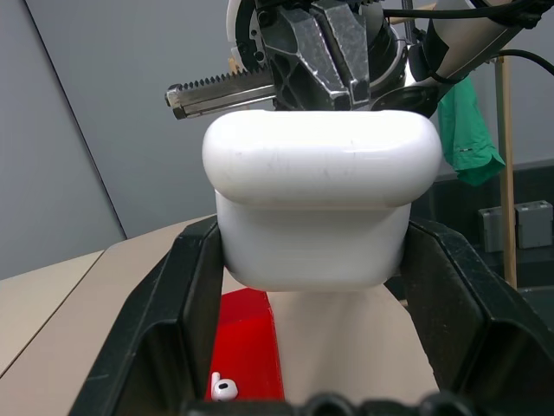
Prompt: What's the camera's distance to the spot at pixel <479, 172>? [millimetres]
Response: 812 millimetres.

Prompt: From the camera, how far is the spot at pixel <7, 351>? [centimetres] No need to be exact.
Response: 39 centimetres.

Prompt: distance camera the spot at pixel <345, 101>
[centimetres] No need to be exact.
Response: 8 centimetres.

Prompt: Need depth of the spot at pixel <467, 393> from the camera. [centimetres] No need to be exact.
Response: 7 centimetres.

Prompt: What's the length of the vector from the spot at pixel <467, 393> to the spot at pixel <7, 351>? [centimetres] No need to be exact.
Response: 49 centimetres.

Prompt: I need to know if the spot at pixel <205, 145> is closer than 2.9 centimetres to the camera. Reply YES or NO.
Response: NO.

